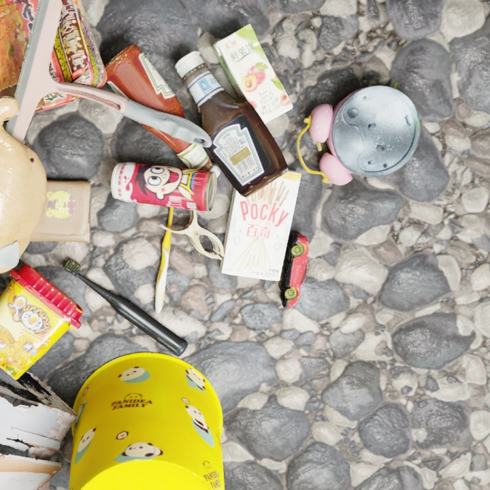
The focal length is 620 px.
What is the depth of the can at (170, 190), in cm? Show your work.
Edges: (110, 180), (216, 192)
Physical span across the view ≈ 14.1 cm
Span in pixels = √((216 - 110)² + (192 - 180)²) = 107 px
Depth = focal length · physical span / span in pixels = 620 · 14.1 / 107 = 81.7 cm
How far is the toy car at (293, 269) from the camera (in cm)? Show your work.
Edges: (302, 234), (287, 307)
Physical span across the view ≈ 10.5 cm
Span in pixels = √((302 - 287)² + (307 - 234)²) = 75 px
Depth = focal length · physical span / span in pixels = 620 · 10.5 / 75 = 86.8 cm
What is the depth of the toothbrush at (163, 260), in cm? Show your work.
Edges: (170, 207), (157, 313)
Physical span across the view ≈ 15.1 cm
Span in pixels = √((170 - 157)² + (313 - 207)²) = 107 px
Depth = focal length · physical span / span in pixels = 620 · 15.1 / 107 = 87.5 cm
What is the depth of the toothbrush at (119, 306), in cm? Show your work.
Edges: (62, 263), (185, 351)
Physical span across the view ≈ 21.6 cm
Span in pixels = √((185 - 62)² + (351 - 263)²) = 151 px
Depth = focal length · physical span / span in pixels = 620 · 21.6 / 151 = 88.7 cm
